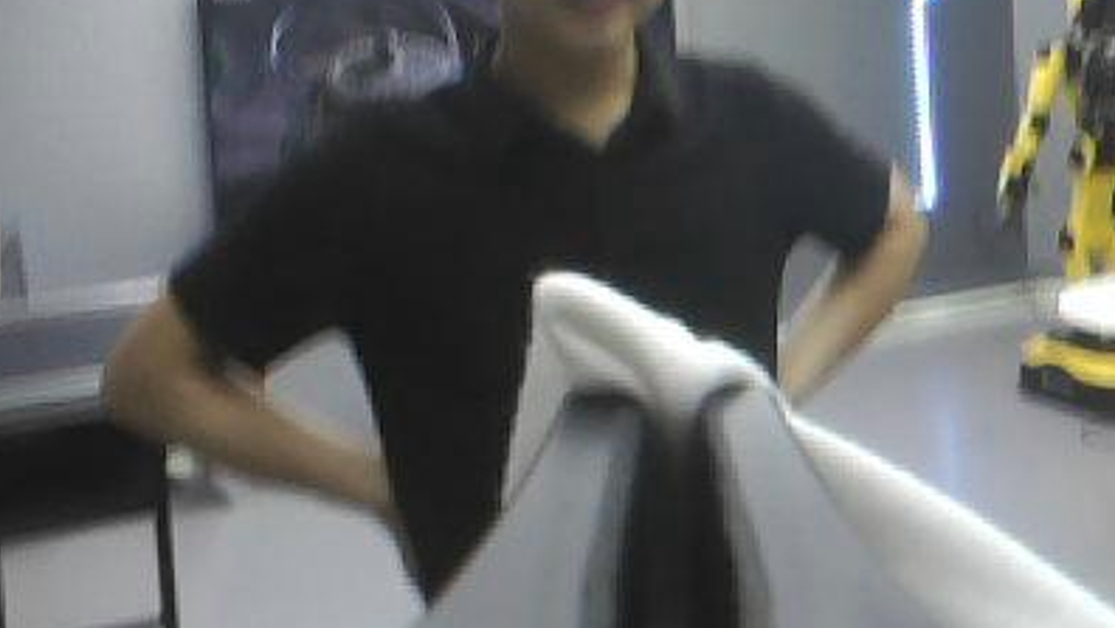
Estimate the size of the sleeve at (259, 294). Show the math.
Real span ≈ 13.8 cm
Edges: (207, 343), (348, 213)
Span in pixels = √((348 − 207)² + (343 − 213)²) = 192 px
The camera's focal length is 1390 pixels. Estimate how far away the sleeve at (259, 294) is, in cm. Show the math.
Depth = focal length × real span ÷ span in pixels = 1390 × 13.8 ÷ 192 = 99.9 cm
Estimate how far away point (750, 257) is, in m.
1.05
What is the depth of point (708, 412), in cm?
10.8
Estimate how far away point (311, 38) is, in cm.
461.2
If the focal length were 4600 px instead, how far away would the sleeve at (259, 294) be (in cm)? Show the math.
Depth = focal length × real span ÷ span in pixels = 4600 × 13.8 ÷ 192 = 330.6 cm
